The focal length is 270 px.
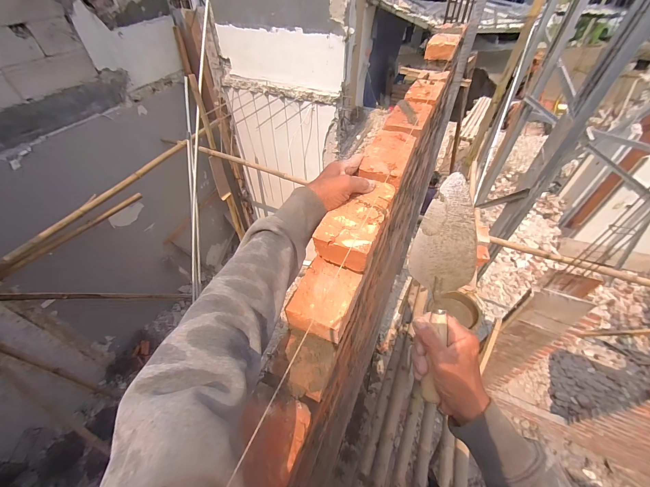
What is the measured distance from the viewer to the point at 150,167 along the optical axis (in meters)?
2.312

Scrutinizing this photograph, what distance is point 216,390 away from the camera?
229 mm

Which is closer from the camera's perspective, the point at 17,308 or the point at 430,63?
the point at 430,63

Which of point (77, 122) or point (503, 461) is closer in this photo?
point (503, 461)

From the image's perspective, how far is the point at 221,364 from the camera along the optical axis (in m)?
0.244

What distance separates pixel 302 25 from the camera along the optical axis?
6.971ft

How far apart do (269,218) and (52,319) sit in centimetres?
248.1

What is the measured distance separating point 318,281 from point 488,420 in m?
0.267

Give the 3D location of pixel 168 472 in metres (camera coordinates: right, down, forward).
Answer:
(-0.098, 0.143, 0.172)

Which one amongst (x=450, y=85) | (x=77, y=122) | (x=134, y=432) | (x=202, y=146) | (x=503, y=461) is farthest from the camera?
(x=202, y=146)

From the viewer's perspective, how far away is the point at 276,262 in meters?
0.332

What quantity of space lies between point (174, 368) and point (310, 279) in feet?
0.638

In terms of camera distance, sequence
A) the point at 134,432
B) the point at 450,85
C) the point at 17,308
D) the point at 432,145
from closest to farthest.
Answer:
1. the point at 134,432
2. the point at 450,85
3. the point at 432,145
4. the point at 17,308

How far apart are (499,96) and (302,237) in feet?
6.274

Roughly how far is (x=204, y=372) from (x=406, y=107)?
64.2 cm

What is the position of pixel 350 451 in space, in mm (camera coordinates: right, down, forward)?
(220, 1802, 2383)

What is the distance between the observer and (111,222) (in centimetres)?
222.5

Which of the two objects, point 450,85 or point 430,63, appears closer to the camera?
point 430,63

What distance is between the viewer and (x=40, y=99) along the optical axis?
1.829 m

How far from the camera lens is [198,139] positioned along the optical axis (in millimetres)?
2572

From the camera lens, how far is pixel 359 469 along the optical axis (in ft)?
3.657

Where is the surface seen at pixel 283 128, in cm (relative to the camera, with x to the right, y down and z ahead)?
(-41.2, -114.7, 273.0)

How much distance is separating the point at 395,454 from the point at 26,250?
2210 millimetres
